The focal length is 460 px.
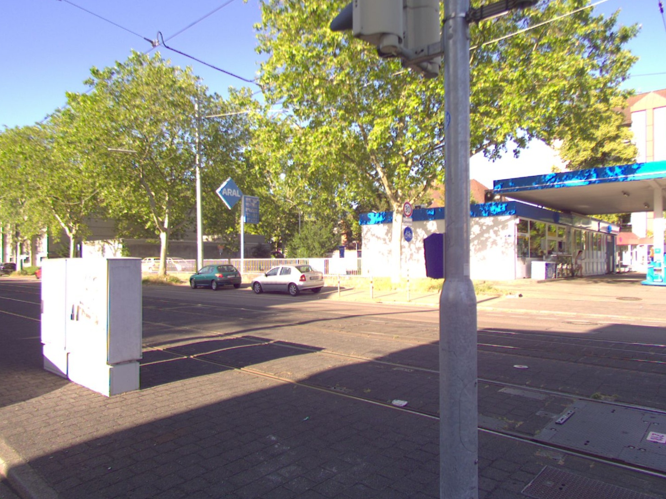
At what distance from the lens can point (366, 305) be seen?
636 inches

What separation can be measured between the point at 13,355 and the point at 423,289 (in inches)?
617

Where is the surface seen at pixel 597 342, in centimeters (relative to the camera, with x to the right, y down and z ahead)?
(430, 148, 744)

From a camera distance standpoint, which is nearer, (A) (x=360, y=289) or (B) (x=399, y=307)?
(B) (x=399, y=307)

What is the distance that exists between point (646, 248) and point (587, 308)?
40563 mm

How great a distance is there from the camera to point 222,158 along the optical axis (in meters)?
34.0

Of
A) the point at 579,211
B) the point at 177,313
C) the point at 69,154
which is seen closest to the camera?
the point at 177,313

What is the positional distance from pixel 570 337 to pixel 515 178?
16.0 m

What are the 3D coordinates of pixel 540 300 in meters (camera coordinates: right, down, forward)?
(7.29, 1.76, 16.12)

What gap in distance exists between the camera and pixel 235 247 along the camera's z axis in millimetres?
55241

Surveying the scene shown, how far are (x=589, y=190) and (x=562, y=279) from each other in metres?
5.02

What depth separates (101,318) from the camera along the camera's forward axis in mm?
4658

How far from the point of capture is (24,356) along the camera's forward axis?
6.79m

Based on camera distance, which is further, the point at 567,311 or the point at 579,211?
the point at 579,211

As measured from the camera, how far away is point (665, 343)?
24.1ft

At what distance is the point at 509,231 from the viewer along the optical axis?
22823mm

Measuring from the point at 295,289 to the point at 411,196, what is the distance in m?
7.24

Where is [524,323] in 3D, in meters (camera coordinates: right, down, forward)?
(4.34, 1.64, 10.42)

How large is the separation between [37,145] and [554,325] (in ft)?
154

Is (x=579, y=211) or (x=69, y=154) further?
(x=579, y=211)

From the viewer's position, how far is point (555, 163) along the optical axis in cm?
5250

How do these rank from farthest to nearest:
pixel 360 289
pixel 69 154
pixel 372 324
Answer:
pixel 69 154 → pixel 360 289 → pixel 372 324

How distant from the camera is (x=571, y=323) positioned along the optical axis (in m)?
10.8
